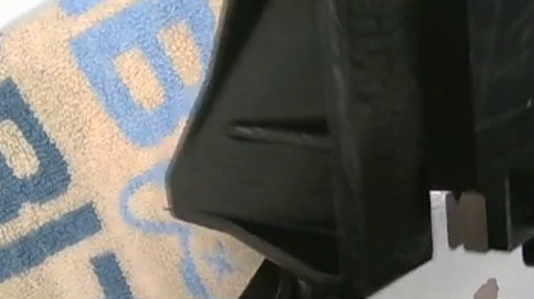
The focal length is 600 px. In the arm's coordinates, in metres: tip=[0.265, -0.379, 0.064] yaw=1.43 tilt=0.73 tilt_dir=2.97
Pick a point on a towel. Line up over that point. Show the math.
Towel: at (16, 249)
Where the gripper would land: (307, 226)
Error right in the image ≈ -0.091 m
Error up in the image ≈ -0.007 m
Image right, in the arm's axes = (cos(yaw), sin(yaw)) = (cos(1.43), sin(1.43)) = (0.140, 0.990)
Image up, in the arm's axes = (-sin(yaw), cos(yaw)) = (-0.990, 0.140)
Move = error right × image right + error up × image up = -0.091 × (0.140, 0.990) + (-0.007) × (-0.990, 0.140) = (-0.006, -0.091) m
Goal = tip + move = (0.265, -0.379) + (-0.006, -0.091) = (0.259, -0.470) m
Length of the move = √((-0.006)² + (-0.091)²) = 0.091 m
Lined up before the move (within 0.02 m)? 0.091 ≥ 0.02, so no
